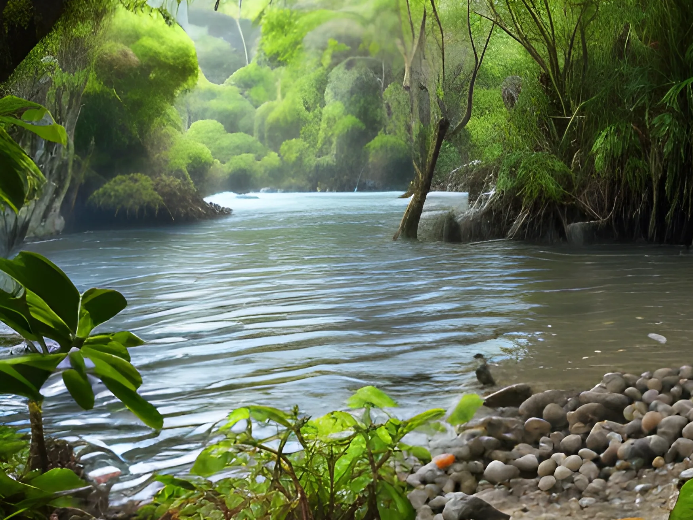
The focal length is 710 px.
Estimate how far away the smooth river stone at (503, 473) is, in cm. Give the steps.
Opposite edges: (483, 472), (519, 472)
Real size ≈ 9.1 cm
Size in the image = 519 − 483 = 36 px
Distance = focal length × real size / size in the image = 710 × 9.1 / 36 = 179.5 cm
